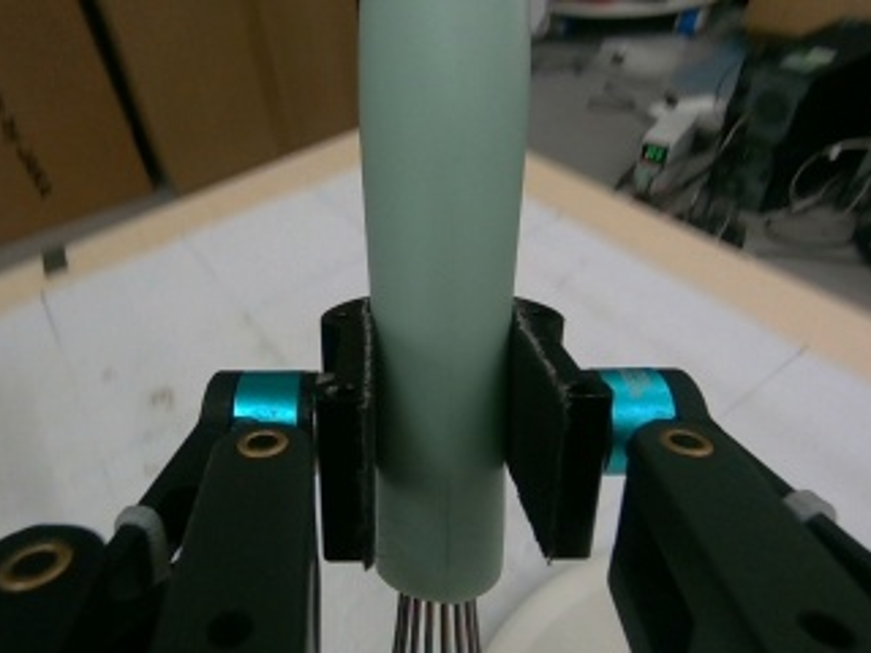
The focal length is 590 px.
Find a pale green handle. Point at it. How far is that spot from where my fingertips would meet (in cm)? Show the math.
Where the fingertips would meet: at (422, 360), depth ≈ 11.2 cm
Pale green handle: at (442, 47), depth ≈ 7.7 cm
Ahead = object depth - fingertip depth = 7.7 - 11.2 = -3.5 cm
Right of the fingertips ≈ 0.0 cm
Down from the fingertips ≈ -4.3 cm
Straight-line distance = sqrt(ahead^2 + right^2 + down^2) = sqrt((-3.5)^2 + 0.0^2 + (-4.3)^2) = 5.5 cm
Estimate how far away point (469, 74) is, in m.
0.078
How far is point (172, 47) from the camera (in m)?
1.740
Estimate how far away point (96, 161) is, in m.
1.918
